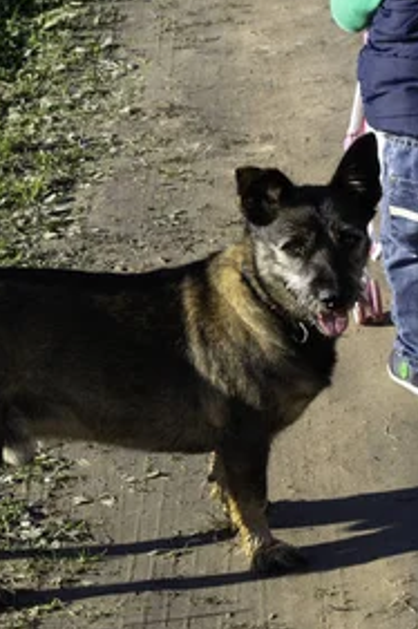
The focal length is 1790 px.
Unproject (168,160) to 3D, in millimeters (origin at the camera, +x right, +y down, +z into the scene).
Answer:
(-172, -658, 7632)

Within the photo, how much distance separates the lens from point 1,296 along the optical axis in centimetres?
479

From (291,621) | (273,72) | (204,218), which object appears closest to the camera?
(291,621)

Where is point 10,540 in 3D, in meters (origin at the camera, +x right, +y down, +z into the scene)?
(-0.56, 0.64, 5.15)

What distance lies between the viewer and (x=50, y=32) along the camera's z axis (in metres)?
9.13

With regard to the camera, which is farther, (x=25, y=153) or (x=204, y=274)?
(x=25, y=153)

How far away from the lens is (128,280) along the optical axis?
199 inches

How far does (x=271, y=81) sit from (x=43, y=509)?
3.58 metres

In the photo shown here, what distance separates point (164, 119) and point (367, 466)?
9.98ft

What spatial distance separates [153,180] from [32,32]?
2045 mm

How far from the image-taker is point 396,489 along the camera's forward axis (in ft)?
17.3

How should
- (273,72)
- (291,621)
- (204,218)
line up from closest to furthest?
(291,621), (204,218), (273,72)

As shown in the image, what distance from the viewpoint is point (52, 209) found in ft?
23.7

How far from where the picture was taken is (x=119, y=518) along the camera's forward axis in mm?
5218

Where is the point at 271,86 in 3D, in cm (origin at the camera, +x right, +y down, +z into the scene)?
(29, -106, 832)

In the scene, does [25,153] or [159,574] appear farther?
[25,153]

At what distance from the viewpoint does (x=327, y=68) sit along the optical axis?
8.44 meters

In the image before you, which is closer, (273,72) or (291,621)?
(291,621)

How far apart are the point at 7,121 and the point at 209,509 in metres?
3.33

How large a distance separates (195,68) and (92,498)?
3.73 m

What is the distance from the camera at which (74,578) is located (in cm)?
495

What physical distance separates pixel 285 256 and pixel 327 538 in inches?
31.9

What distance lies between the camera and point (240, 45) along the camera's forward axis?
887cm
